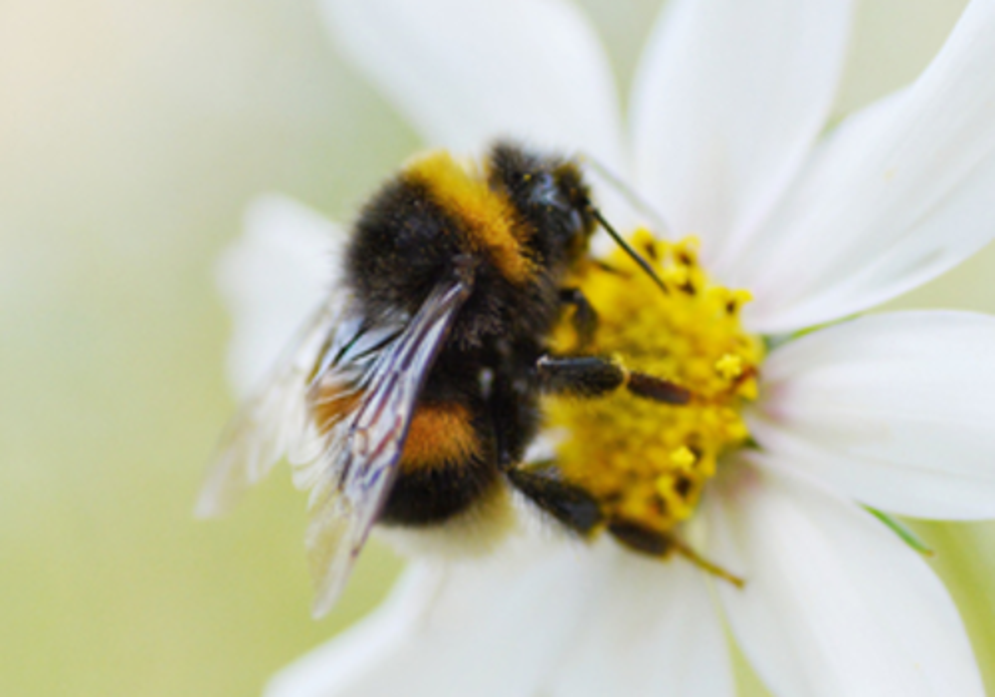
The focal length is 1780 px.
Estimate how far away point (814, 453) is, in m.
0.059
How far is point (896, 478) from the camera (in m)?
0.056
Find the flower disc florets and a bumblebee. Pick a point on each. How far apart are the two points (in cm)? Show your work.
Flower disc florets: pixel (663, 347), depth ~ 6.2 cm
Bumblebee: pixel (438, 359), depth ~ 5.6 cm
Difference in the image plane ~ 0.8 cm
Depth difference = 6.2 - 5.6 = 0.6 cm
Total distance = sqrt(difference in the image plane**2 + depth difference**2) = sqrt(0.8**2 + 0.6**2) = 1.0 cm
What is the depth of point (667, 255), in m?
0.065
